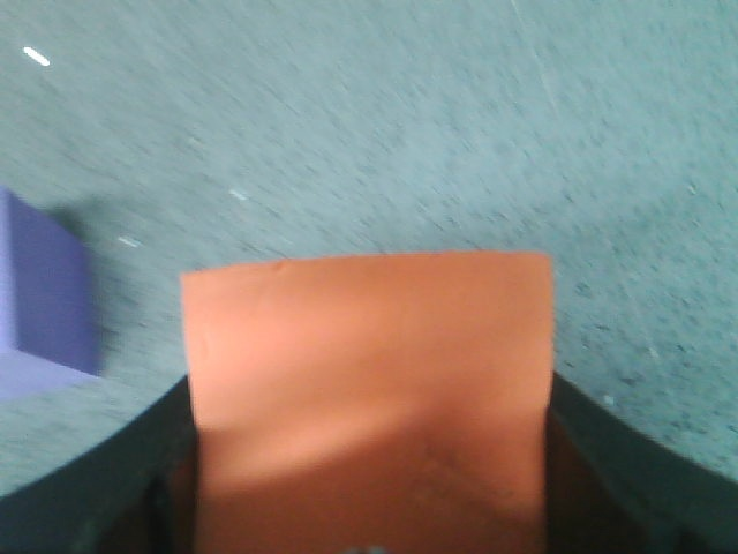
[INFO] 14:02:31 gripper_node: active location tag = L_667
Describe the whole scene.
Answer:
A large orange block fills the lower middle of the view, with dark gripper fingers on either side of it. Part of a purple block is visible at the left edge. The surface behind them is a worn grey-teal with pale marks and scratches.
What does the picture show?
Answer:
An orange block sits between two dark gripper fingers above a speckled blue-green surface, with a purple block partly visible at the left.
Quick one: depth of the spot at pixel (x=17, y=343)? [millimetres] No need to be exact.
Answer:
179
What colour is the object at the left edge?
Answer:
The object at the left edge is purple.
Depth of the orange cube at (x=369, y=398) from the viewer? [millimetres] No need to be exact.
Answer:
83
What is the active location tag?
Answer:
The active location tag is L_667.
